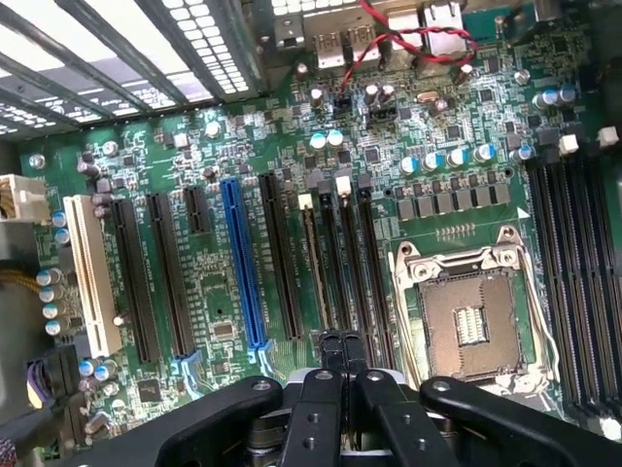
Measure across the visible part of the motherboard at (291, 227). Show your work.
Real size ≈ 27.9 cm
Endpoints: (37, 243), (543, 212)
Size in pixels = √((543 − 37)² + (243 − 212)²) = 507 px
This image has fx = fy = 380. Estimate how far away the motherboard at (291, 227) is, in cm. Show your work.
Distance from the camera = focal length × real size ÷ size in pixels = 380 × 27.9 ÷ 507 = 20.9 cm
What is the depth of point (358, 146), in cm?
20.9
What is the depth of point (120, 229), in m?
0.20
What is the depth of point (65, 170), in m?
0.21
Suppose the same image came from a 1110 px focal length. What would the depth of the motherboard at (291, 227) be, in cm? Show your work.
Distance from the camera = focal length × real size ÷ size in pixels = 1110 × 27.9 ÷ 507 = 61.1 cm
